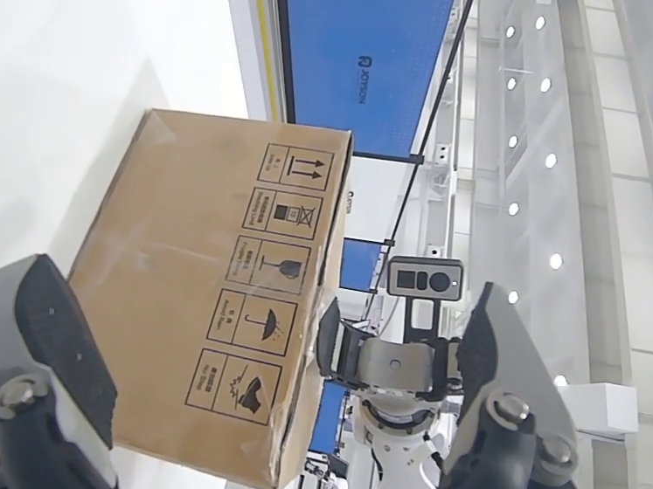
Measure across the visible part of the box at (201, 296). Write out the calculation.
Physical size ≈ 23.1 cm
Opposite edges: (176, 462), (228, 119)
Apparent size = √((228 − 176)² + (462 − 119)²) = 347 px
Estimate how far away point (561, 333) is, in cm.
557.4
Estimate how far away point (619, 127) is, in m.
5.180
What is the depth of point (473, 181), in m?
6.653
